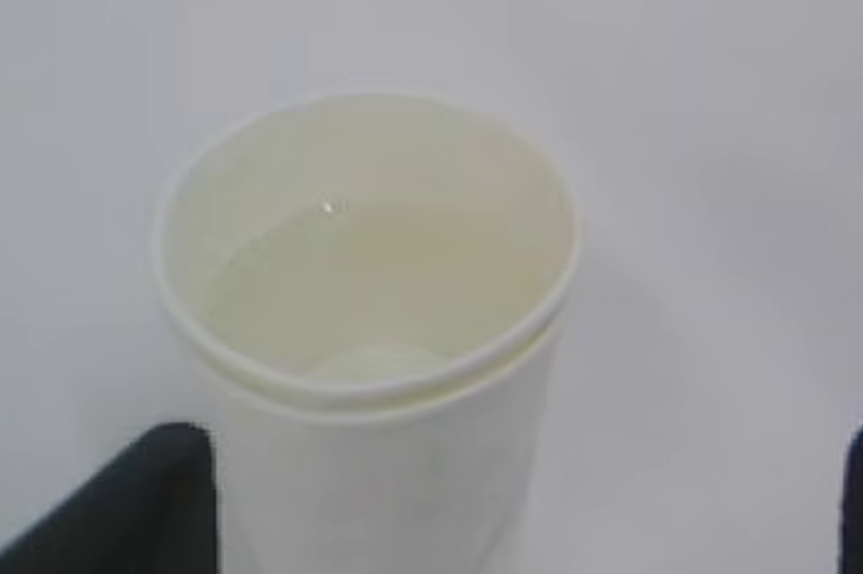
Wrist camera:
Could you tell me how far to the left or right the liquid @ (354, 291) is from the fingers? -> From here, 33 millimetres to the left.
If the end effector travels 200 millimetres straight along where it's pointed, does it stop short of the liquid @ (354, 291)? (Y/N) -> N
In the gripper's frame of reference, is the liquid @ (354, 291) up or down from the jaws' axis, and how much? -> Move the gripper 31 millimetres down.
